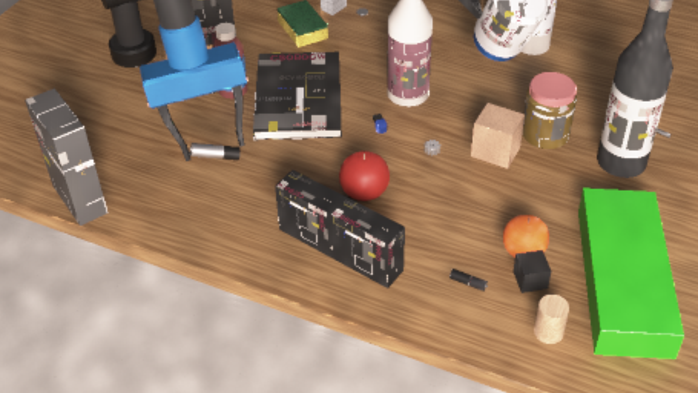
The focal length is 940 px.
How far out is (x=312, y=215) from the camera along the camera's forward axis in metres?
1.254

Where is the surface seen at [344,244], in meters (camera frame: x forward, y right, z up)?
(1.250, -0.006, -0.063)

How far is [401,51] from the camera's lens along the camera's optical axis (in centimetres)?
143.3

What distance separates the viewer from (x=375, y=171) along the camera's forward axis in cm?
132.0

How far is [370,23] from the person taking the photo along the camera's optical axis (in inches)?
65.64

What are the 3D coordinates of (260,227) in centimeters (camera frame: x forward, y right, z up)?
(133.2, -12.4, -4.3)

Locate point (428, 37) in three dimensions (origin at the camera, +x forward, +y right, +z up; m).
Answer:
(1.427, 0.122, 0.243)

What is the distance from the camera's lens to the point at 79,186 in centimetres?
129.5

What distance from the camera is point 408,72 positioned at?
4.785ft

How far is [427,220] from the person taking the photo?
133.5 cm

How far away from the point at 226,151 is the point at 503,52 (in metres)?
0.442

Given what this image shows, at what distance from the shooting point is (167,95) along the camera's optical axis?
1186mm

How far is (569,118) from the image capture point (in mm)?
1394
